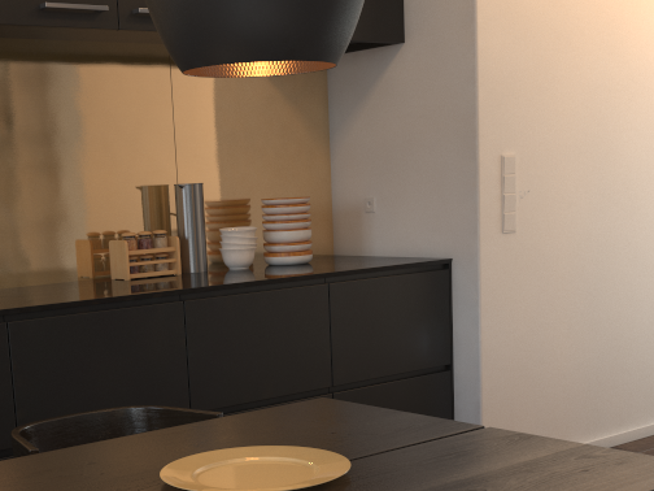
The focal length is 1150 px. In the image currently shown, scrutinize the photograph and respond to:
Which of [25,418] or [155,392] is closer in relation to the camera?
[25,418]

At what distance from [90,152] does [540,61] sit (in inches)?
70.3

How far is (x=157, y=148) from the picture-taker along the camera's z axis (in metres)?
4.52

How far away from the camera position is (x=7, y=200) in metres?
4.10

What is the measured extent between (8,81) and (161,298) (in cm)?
102

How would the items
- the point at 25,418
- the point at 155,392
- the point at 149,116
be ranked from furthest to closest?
the point at 149,116, the point at 155,392, the point at 25,418

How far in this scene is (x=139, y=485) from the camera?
2.06 meters

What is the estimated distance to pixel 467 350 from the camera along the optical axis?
4546mm

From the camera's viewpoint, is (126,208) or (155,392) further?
(126,208)

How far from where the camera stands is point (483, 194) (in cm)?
448

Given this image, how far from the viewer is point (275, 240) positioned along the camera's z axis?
4.60m

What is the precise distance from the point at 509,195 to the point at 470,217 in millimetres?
192

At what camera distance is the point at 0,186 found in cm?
409

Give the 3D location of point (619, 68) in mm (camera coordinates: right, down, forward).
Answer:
(1215, -724, 5007)

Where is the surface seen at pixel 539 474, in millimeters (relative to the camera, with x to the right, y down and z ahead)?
(380, 409, 2040)

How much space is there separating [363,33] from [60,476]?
2.79m

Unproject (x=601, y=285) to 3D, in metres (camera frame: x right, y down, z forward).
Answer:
(1.17, 0.17, 4.98)

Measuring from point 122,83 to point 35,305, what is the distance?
4.19 ft

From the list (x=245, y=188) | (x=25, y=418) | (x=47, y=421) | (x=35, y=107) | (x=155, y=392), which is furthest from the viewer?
(x=245, y=188)

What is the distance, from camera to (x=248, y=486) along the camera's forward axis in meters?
2.02

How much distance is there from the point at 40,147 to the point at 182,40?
2353 millimetres

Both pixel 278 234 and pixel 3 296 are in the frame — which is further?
pixel 278 234

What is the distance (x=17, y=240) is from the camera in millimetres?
4129
